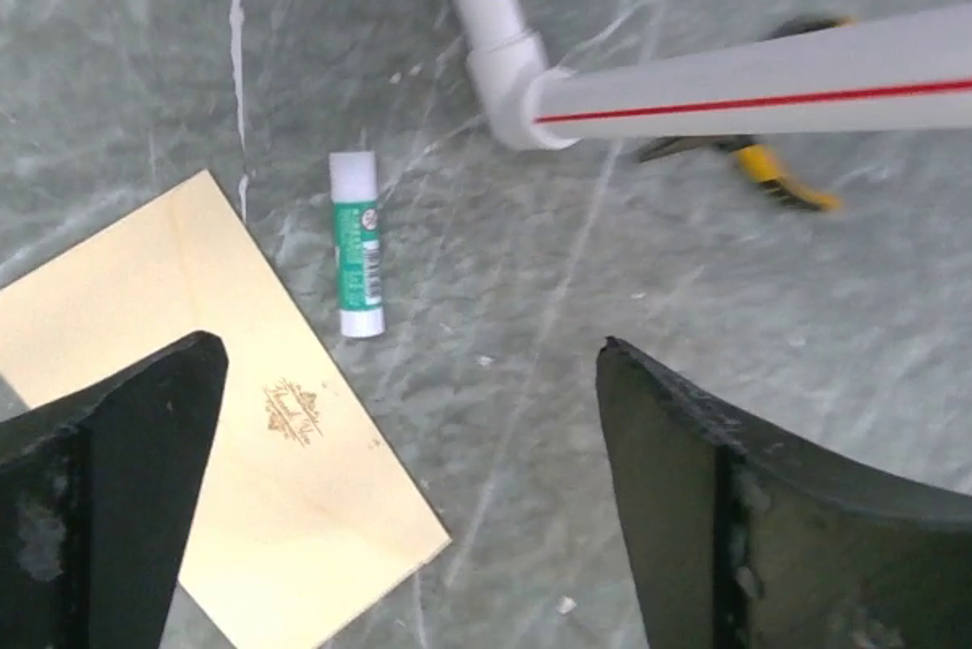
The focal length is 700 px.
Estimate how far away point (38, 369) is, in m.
0.275
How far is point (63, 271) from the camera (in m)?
0.274
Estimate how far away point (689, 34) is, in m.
0.378
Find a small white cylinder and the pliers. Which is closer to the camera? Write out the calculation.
Small white cylinder: at (351, 164), depth: about 29.8 cm
Pliers: at (751, 154), depth: about 39.1 cm
Comparison: 29.8 < 39.1
Closer to the camera: small white cylinder
